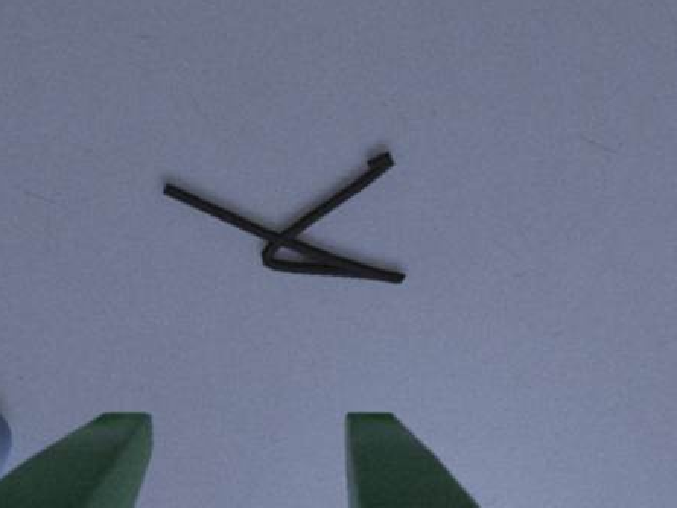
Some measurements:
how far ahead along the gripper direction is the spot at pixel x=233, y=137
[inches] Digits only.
9.2
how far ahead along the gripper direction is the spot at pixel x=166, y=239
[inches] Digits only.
9.2
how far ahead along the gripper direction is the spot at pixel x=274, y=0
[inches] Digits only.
9.3
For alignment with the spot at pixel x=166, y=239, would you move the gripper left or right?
left
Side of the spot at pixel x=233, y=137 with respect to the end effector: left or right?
left
